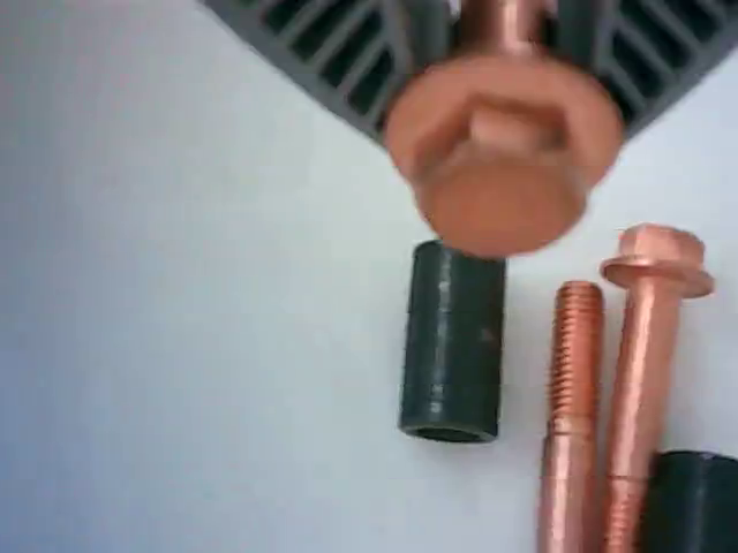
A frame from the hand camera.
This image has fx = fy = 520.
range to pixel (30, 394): 0.247 m.
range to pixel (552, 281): 0.219 m.
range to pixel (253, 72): 0.195 m.
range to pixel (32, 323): 0.235 m.
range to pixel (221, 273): 0.223 m.
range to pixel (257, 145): 0.204 m.
